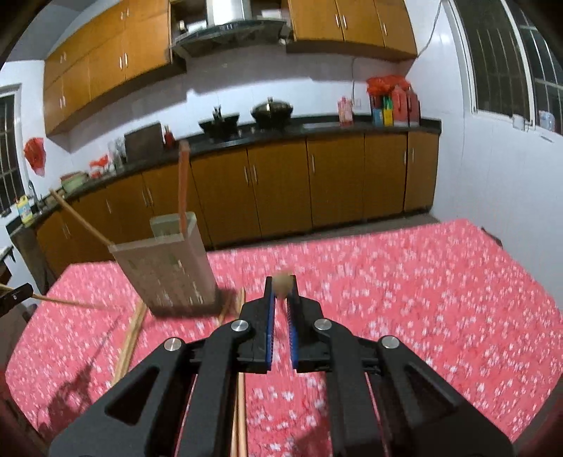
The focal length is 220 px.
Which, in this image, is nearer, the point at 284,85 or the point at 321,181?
the point at 321,181

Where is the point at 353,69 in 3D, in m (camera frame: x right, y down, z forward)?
(0.664, -1.463, 1.523)

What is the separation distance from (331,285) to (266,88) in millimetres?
1788

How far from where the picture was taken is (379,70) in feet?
5.009

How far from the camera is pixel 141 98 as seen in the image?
1425 mm

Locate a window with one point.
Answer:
(500,70)

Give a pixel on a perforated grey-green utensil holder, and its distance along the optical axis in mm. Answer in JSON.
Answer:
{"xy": [169, 274], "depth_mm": 259}

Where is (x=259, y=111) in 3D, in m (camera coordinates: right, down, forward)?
(-0.157, -0.827, 1.383)

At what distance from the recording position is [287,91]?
1595mm

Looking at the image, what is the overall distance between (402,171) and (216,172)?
4.433 feet

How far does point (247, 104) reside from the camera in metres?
1.612

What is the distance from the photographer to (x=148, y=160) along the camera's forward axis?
1371 mm

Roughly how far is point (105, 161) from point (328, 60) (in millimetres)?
2322

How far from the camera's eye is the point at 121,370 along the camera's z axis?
7.73 inches

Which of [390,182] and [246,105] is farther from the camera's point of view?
[246,105]

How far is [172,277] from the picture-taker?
26.3 cm

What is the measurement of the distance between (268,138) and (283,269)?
3.545 feet

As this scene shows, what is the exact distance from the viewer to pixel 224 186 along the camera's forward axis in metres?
1.365

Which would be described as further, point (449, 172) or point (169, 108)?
point (169, 108)
